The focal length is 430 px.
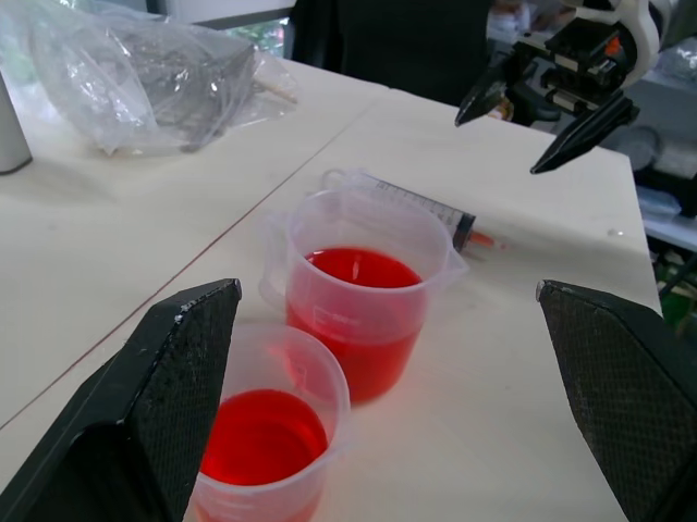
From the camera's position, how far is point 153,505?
0.199ft

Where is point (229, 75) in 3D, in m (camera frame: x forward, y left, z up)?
(0.463, 0.129, 0.204)

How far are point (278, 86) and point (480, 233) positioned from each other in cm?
33.4

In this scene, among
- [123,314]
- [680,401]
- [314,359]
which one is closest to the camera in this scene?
[680,401]

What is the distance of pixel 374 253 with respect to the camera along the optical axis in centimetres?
26.2

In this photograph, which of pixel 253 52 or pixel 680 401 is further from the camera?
pixel 253 52

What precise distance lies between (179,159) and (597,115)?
366mm

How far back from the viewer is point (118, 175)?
0.40 metres

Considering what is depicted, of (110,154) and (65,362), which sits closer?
(65,362)

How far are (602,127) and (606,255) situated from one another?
18.0cm

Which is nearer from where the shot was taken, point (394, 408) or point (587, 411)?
point (587, 411)

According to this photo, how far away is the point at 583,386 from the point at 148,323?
3.20 inches

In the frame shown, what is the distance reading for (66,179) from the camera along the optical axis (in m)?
0.38

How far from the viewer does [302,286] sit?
21.0 centimetres

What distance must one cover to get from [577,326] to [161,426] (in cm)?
7.7

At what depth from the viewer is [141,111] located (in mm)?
384

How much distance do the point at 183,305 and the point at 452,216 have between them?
0.30 m

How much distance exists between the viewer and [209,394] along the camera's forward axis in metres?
0.08

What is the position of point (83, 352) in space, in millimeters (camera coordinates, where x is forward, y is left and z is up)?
(250, 156, -53)

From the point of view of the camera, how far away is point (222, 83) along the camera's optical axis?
456 millimetres

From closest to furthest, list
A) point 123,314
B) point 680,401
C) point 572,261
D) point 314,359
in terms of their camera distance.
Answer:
1. point 680,401
2. point 314,359
3. point 123,314
4. point 572,261

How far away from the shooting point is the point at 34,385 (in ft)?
0.76

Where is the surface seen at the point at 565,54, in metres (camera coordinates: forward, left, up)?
(0.267, -0.136, 0.131)
